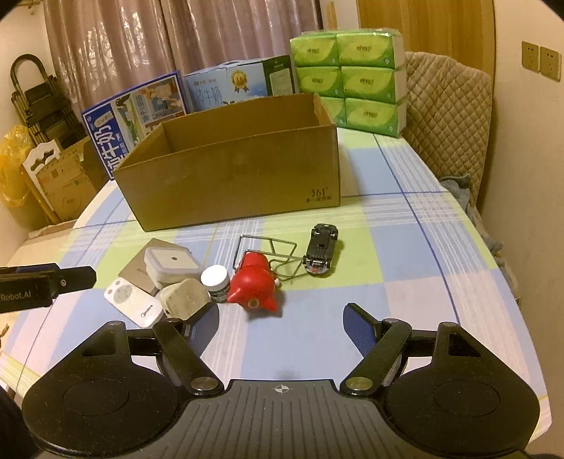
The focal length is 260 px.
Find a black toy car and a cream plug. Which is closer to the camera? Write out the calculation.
Black toy car: at (321, 247), depth ≈ 30.5 cm
Cream plug: at (185, 298), depth ≈ 25.9 cm
Compare the depths: 25.9 < 30.5
Closer to the camera: cream plug
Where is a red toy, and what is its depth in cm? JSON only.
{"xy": [254, 282], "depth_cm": 25.5}
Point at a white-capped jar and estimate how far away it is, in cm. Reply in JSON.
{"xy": [215, 281], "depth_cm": 27.5}
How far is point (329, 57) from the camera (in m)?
0.489
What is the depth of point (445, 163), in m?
0.710
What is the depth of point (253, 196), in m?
0.372
